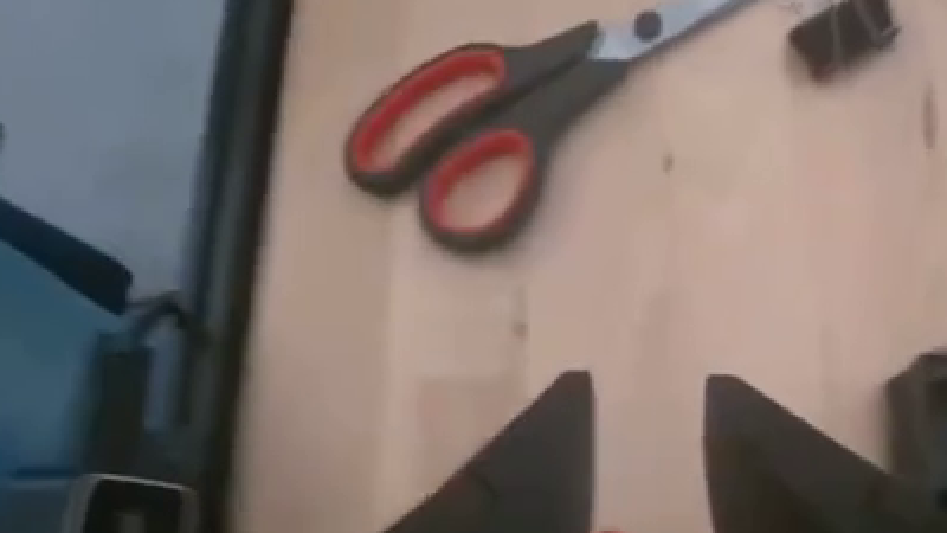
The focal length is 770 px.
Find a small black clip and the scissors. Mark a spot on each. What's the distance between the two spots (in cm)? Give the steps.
Small black clip: at (851, 31), depth ≈ 25.9 cm
Scissors: at (550, 76), depth ≈ 25.9 cm
Offset in the image plane ≈ 10.3 cm
Depth offset = 25.9 - 25.9 = 0.0 cm
Total distance = √(offset in the image plane² + depth offset²) = √(10.3² + 0.0²) = 10.3 cm
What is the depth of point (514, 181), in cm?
25.6
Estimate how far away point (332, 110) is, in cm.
27.9
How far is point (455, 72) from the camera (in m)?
0.27
